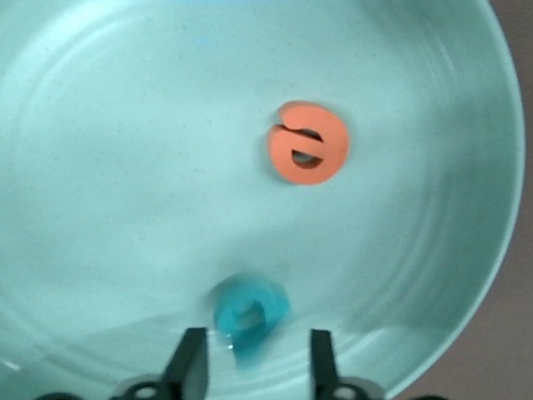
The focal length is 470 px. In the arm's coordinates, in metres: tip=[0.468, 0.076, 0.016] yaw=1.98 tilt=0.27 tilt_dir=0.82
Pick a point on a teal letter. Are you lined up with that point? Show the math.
Teal letter: at (248, 317)
Spot straight below the gripper: (258, 341)
Gap right in the image ≈ -0.003 m
Gap up in the image ≈ 0.010 m
Image right, in the arm's axes = (cos(yaw), sin(yaw)) = (cos(1.98), sin(1.98)) = (-0.398, 0.917)
Image up, in the arm's axes = (-sin(yaw), cos(yaw)) = (-0.917, -0.398)
Move = gap right · image right + gap up · image up = -0.003 · (-0.398, 0.917) + 0.010 · (-0.917, -0.398) = (-0.008, -0.007) m
Goal = tip + move = (0.468, 0.076) + (-0.008, -0.007) = (0.460, 0.069) m
Length of the move = √((-0.008)² + (-0.007)²) = 0.011 m
Lined up (within 0.02 m)? 0.011 < 0.02, so yes
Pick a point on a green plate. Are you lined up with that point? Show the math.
Green plate: at (44, 74)
Spot straight below the gripper: (258, 341)
Gap right in the image ≈ -0.059 m
Gap up in the image ≈ 0.098 m
Image right, in the arm's axes = (cos(yaw), sin(yaw)) = (cos(1.98), sin(1.98)) = (-0.398, 0.917)
Image up, in the arm's axes = (-sin(yaw), cos(yaw)) = (-0.917, -0.398)
Move = gap right · image right + gap up · image up = -0.059 · (-0.398, 0.917) + 0.098 · (-0.917, -0.398) = (-0.066, -0.093) m
Goal = tip + move = (0.468, 0.076) + (-0.066, -0.093) = (0.402, -0.017) m
Length of the move = √((-0.066)² + (-0.093)²) = 0.114 m
Lined up (within 0.02 m)? 0.114 ≥ 0.02, so no
